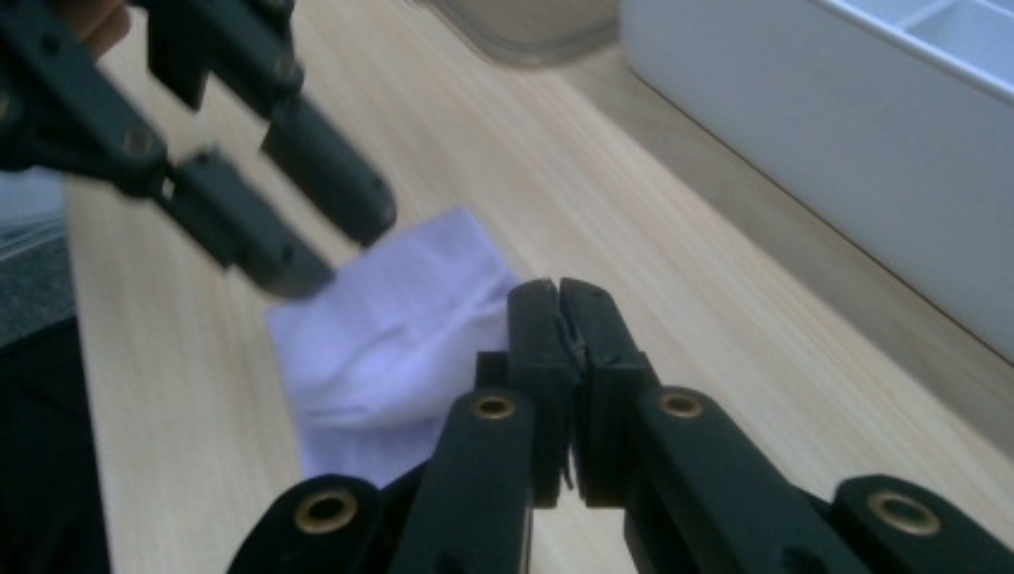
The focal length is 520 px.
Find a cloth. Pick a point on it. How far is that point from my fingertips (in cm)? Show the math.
Where the fingertips would meet: at (547, 317), depth: about 11.2 cm
Cloth: at (381, 340), depth: about 18.2 cm
Ahead = object depth - fingertip depth = 18.2 - 11.2 = 7.0 cm
Right of the fingertips: about -5.2 cm
Down from the fingertips: about 1.2 cm
Total distance = sqrt(ahead^2 + right^2 + down^2) = sqrt(7.0^2 + (-5.2)^2 + 1.2^2) = 8.8 cm
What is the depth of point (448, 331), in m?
0.182
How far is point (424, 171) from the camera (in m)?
0.236
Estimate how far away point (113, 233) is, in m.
0.226
